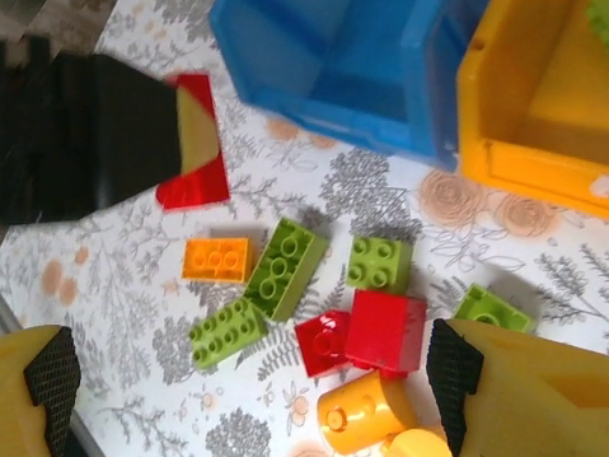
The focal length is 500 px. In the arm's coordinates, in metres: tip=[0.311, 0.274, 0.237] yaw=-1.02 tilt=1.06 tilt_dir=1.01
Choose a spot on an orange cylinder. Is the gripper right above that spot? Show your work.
Orange cylinder: pixel (365, 410)
Going straight down, the gripper lands at: (521, 374)
Error right in the image: about -0.074 m
Error up in the image: about -0.015 m
Image right, in the arm's axes = (cos(yaw), sin(yaw)) = (cos(-1.02), sin(-1.02)) = (0.523, -0.852)
Image up, in the arm's axes = (-sin(yaw), cos(yaw)) = (0.852, 0.523)
Move = error right * image right + error up * image up = -0.074 * (0.523, -0.852) + (-0.015) * (0.852, 0.523) = (-0.051, 0.055) m
Target = tip + move = (0.311, 0.274) + (-0.051, 0.055) = (0.260, 0.329) m
Distance to move = sqrt((-0.051)^2 + 0.055^2) = 0.075 m
Lined up (within 0.02 m)? 0.075 >= 0.02, so no
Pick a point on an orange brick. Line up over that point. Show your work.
Orange brick: pixel (210, 259)
Going straight down, the gripper lands at: (521, 374)
Error right in the image: about -0.193 m
Error up in the image: about 0.089 m
Image right, in the arm's axes = (cos(yaw), sin(yaw)) = (cos(-1.02), sin(-1.02)) = (0.523, -0.852)
Image up, in the arm's axes = (-sin(yaw), cos(yaw)) = (0.852, 0.523)
Move = error right * image right + error up * image up = -0.193 * (0.523, -0.852) + 0.089 * (0.852, 0.523) = (-0.025, 0.211) m
Target = tip + move = (0.311, 0.274) + (-0.025, 0.211) = (0.286, 0.485) m
Distance to move = sqrt((-0.025)^2 + 0.211^2) = 0.212 m
Already lined up (within 0.02 m)? 0.212 >= 0.02, so no
